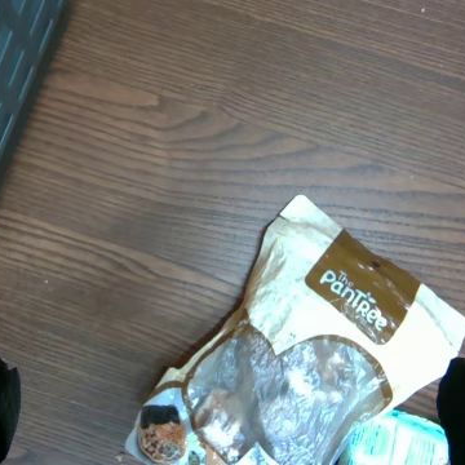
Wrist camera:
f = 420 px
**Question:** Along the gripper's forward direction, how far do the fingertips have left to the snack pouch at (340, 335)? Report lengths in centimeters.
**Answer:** 15.6 cm

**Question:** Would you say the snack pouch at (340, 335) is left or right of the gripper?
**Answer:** Right

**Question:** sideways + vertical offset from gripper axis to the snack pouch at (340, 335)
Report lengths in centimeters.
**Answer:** Right 8.6 cm, down 11.6 cm

